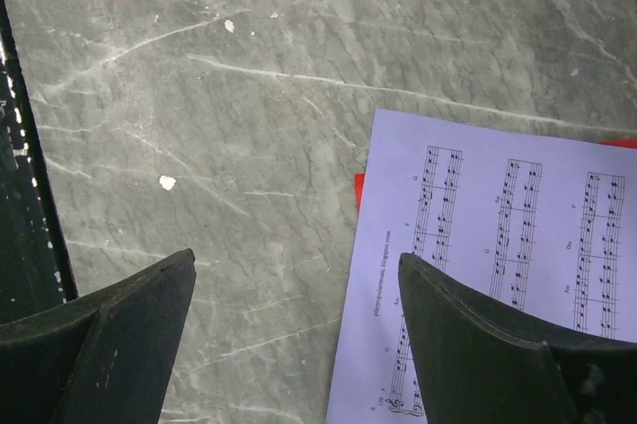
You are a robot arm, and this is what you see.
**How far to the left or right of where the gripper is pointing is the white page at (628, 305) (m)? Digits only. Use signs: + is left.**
-0.200

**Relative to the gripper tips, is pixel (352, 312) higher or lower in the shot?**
lower

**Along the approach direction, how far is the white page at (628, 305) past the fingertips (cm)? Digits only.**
2.8

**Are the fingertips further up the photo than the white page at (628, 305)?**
yes

